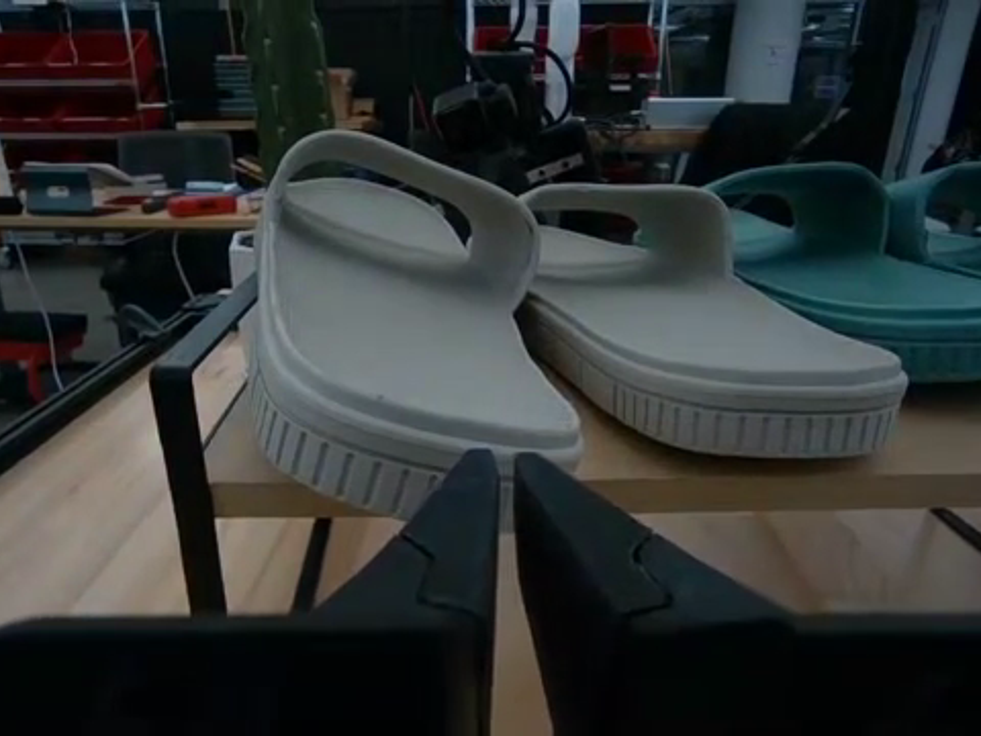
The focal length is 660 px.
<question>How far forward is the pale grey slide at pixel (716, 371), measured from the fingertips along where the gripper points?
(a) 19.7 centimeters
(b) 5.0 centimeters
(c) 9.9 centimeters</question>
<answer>c</answer>
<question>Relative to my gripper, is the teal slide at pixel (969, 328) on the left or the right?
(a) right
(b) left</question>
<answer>a</answer>
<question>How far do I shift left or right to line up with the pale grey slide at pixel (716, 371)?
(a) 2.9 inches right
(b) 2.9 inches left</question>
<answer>a</answer>
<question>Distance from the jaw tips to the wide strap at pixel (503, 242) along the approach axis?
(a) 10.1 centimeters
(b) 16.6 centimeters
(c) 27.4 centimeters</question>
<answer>b</answer>
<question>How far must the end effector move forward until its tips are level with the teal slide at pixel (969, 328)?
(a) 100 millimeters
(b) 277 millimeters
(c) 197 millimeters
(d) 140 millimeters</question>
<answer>d</answer>
